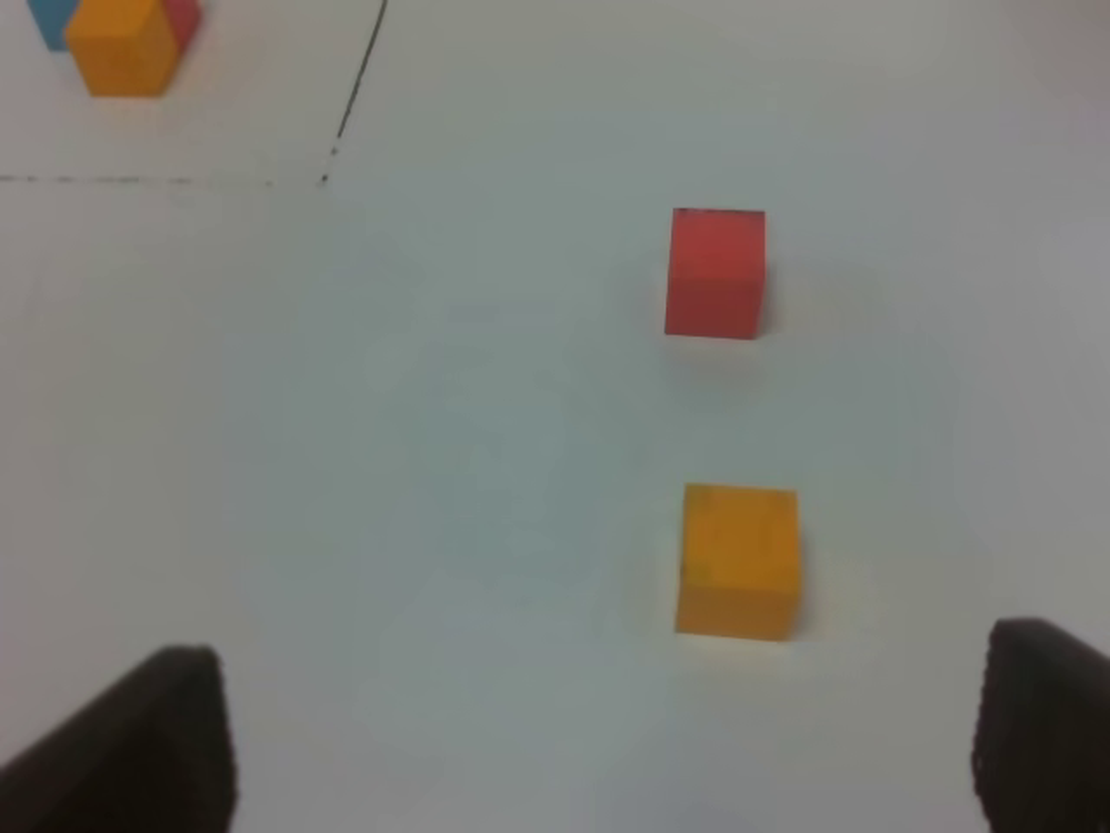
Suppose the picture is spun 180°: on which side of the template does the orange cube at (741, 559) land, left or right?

Left

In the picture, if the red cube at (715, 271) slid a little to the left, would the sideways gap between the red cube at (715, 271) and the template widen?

No

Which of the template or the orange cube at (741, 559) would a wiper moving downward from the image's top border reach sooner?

The template

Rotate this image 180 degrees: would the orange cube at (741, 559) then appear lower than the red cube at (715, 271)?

No

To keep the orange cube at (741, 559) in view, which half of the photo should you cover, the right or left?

Left

